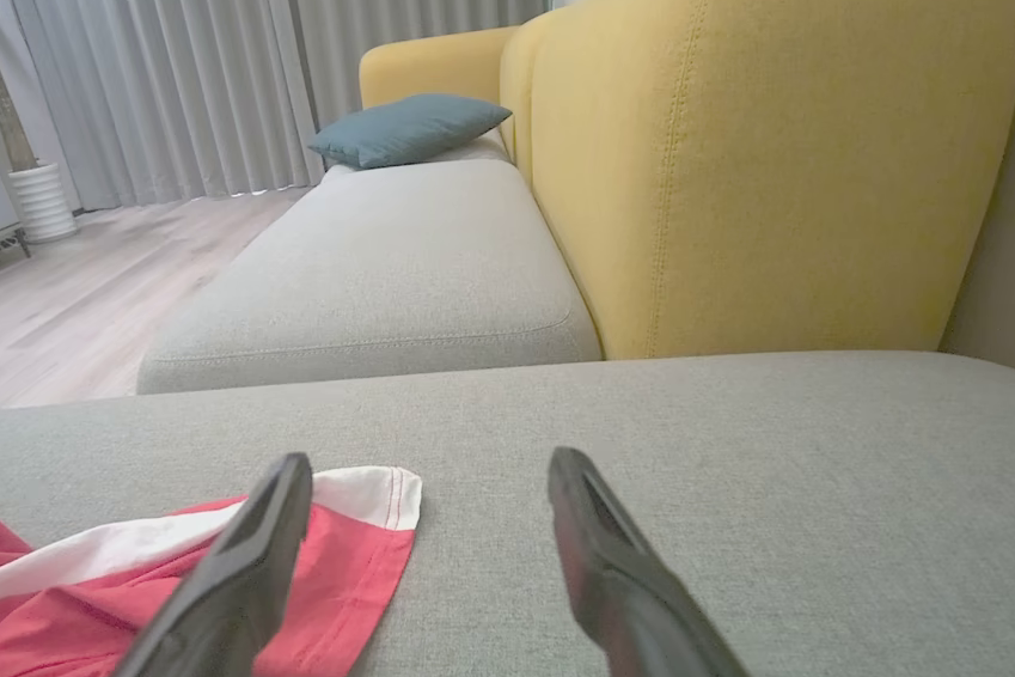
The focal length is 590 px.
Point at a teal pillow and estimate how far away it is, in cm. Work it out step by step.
Location: (397, 133)
Endpoints: (322, 155), (497, 105)
Size in the image = sqrt((497 - 322)^2 + (155 - 105)^2) = 182 px
Real size: about 53.7 cm
Distance from the camera = focal length * real size / size in the image = 590 * 53.7 / 182 = 174.1 cm
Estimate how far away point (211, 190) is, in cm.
378.4
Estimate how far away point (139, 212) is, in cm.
363.2
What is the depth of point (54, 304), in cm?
213.0
